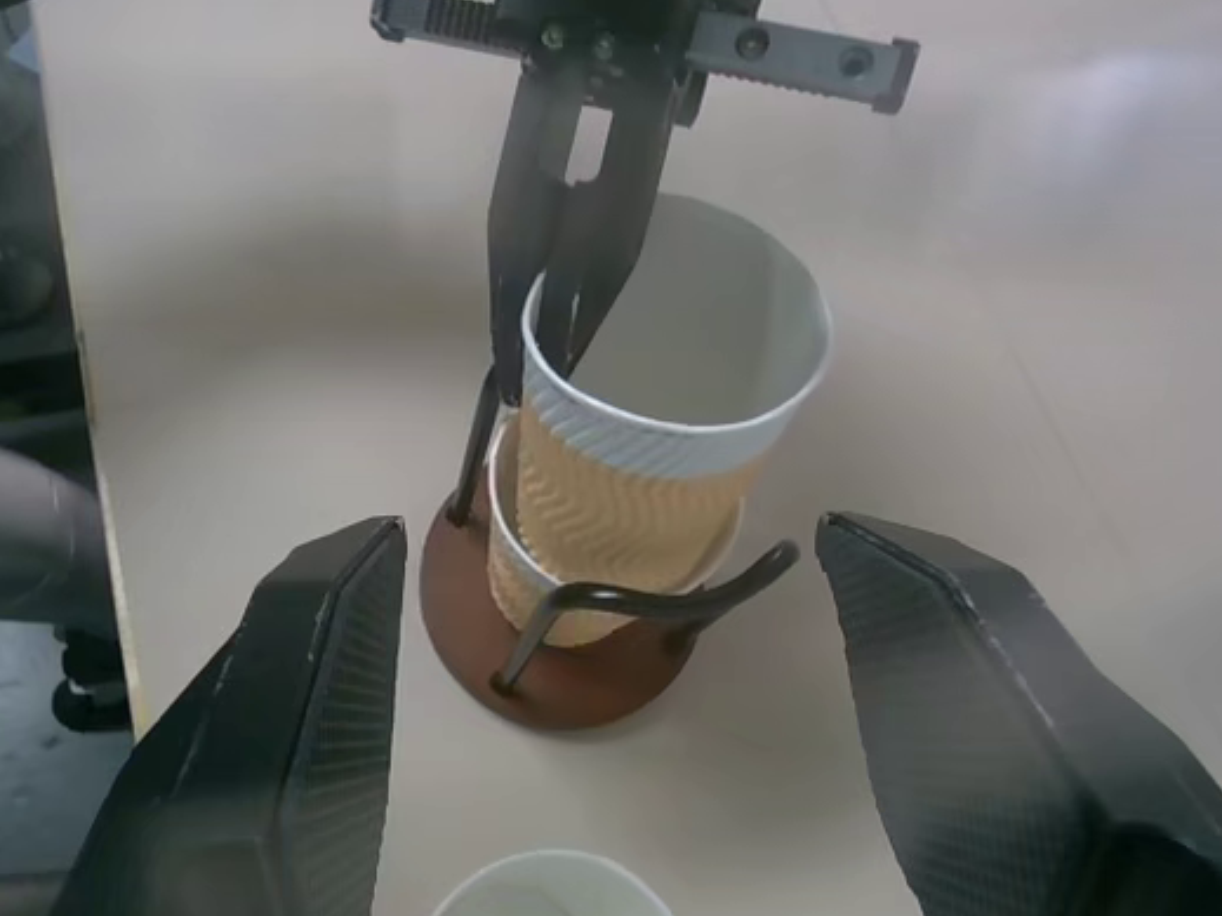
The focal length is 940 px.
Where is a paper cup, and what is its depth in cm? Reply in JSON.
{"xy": [643, 448], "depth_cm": 19.8}
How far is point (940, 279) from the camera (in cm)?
43.2
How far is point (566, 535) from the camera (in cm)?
24.4
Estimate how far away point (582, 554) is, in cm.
24.8
